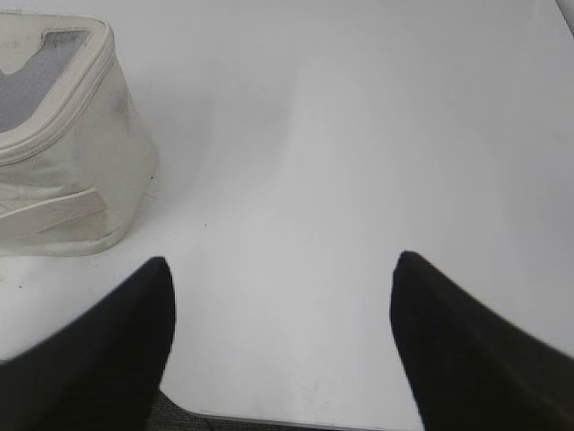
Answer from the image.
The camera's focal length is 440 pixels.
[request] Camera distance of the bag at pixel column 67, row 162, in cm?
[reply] about 29.9 cm
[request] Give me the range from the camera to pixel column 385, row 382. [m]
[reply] about 0.321 m
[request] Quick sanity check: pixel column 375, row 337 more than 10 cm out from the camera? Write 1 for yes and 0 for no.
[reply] 1
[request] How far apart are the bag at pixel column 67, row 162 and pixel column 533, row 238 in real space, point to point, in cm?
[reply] about 37.7 cm
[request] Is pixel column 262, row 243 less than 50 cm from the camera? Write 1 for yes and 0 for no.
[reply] 1
